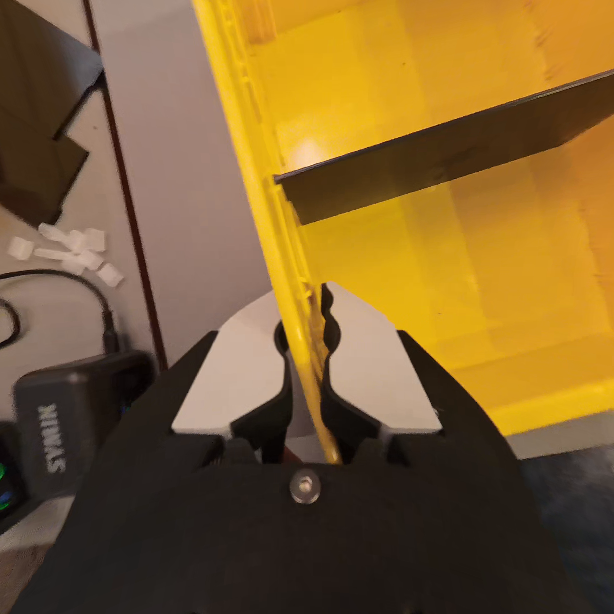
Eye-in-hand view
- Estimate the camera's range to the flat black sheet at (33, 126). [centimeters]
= 19.9
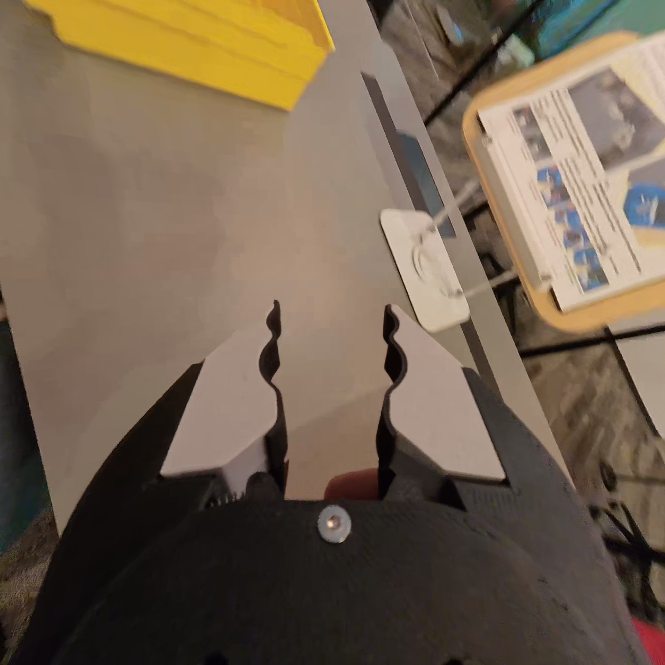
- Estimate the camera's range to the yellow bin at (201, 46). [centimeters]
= 31.1
